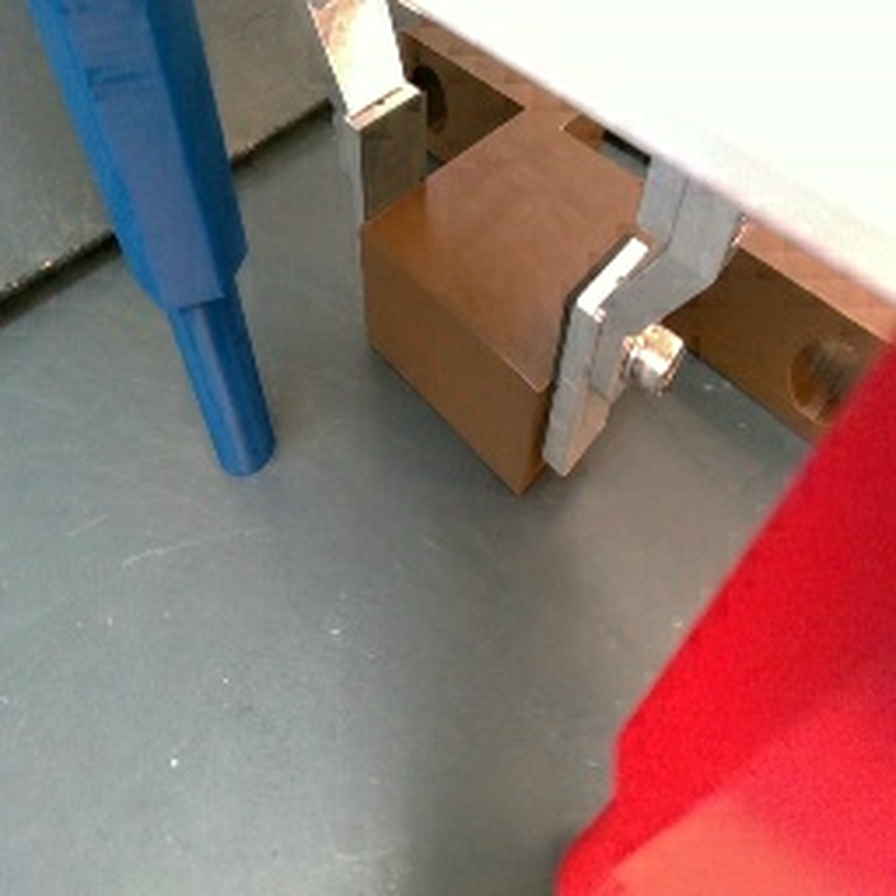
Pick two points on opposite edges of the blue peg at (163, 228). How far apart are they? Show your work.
Physical size: about 2.2 cm
Opposite edges: (120, 245), (237, 200)
Size in pixels = sqrt((237 - 120)^2 + (245 - 200)^2) = 125 px
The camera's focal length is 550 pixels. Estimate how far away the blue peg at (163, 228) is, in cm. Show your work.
Depth = focal length * physical size / size in pixels = 550 * 2.2 / 125 = 9.7 cm
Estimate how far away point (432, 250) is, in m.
0.159
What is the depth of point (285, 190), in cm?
20.2
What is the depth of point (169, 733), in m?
0.111
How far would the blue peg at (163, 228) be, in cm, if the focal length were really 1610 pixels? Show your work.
Depth = focal length * physical size / size in pixels = 1610 * 2.2 / 125 = 28.3 cm
